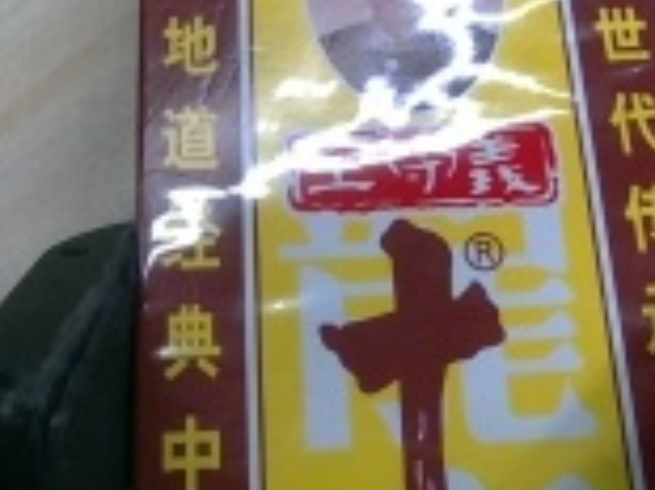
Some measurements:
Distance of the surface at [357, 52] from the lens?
3.5 inches.

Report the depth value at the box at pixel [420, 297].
3.2 inches.

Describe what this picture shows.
A close-up shows a shiny yellow and maroon package printed with Chinese characters and a red label, with a dark object beside it on a pale surface.

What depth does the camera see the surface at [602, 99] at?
3.5 inches.

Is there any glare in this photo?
Yes, bright white reflections streak across the upper part of the photo and wash out some of the detail.

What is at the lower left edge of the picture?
It is a dark, nearly black object with a rounded upper corner, possibly part of the gripper.

